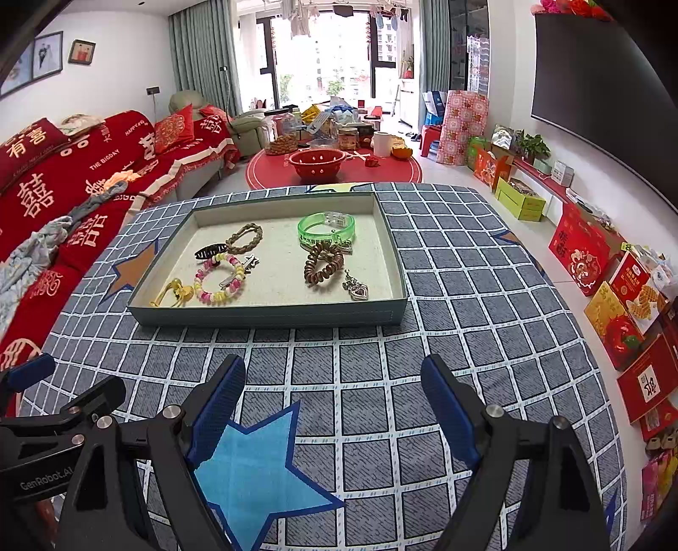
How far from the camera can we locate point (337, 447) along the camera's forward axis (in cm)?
16.0

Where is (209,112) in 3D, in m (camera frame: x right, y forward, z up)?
(-1.210, 1.923, 1.743)

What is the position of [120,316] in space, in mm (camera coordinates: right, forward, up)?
(-272, 254, -35)

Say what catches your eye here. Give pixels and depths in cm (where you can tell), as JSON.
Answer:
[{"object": "pink-and-yellow beaded bracelet", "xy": [219, 281]}, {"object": "shallow grey-green tray", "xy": [271, 316], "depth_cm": 22.3}, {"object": "silver heart pendant", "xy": [357, 289], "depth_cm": 25.9}, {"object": "yellow hair tie", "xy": [172, 293]}, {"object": "light blue star", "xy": [254, 471], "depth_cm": 14.7}, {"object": "green translucent bangle", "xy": [325, 229]}]

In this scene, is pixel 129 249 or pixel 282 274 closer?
pixel 282 274

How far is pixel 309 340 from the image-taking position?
228mm

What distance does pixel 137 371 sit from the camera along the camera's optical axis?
201 mm

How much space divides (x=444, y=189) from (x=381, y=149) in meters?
0.62

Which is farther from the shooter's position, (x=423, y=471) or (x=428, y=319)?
(x=428, y=319)

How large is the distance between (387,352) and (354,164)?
84.1 centimetres

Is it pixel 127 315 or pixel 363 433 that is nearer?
pixel 363 433

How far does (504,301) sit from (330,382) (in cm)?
20.6

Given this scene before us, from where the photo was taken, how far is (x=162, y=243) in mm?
364

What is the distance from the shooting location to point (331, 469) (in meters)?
0.15

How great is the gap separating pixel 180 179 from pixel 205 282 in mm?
1392

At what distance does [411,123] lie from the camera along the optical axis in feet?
10.35

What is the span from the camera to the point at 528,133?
1496 millimetres

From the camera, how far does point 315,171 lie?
2.351ft
